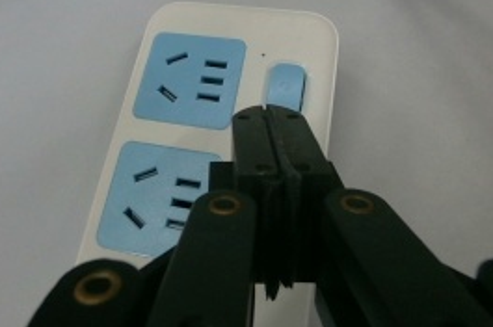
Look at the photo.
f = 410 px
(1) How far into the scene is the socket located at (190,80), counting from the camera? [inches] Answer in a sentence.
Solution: Looking through the camera, the socket located at (190,80) is about 5.5 in away.
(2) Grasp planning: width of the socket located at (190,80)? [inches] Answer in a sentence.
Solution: The socket located at (190,80) measures 1.3 in across.
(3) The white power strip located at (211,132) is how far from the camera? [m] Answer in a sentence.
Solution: The white power strip located at (211,132) has a depth from the camera of 0.132 m.
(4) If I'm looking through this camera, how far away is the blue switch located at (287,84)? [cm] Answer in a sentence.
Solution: The depth of the blue switch located at (287,84) is 13.6 cm.
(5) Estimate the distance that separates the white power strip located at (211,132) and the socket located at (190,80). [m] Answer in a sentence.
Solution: Going straight from the white power strip located at (211,132) to the socket located at (190,80) covers 0.021 m.
